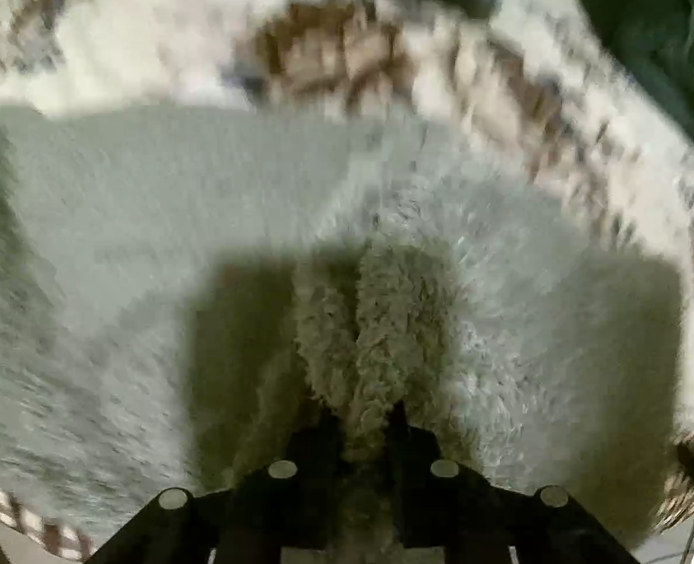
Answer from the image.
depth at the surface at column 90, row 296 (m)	0.151
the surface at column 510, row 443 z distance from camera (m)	0.161
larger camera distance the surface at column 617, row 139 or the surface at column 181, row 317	surface at column 617, row 139
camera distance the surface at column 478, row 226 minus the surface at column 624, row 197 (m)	-0.059
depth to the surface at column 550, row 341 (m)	0.187
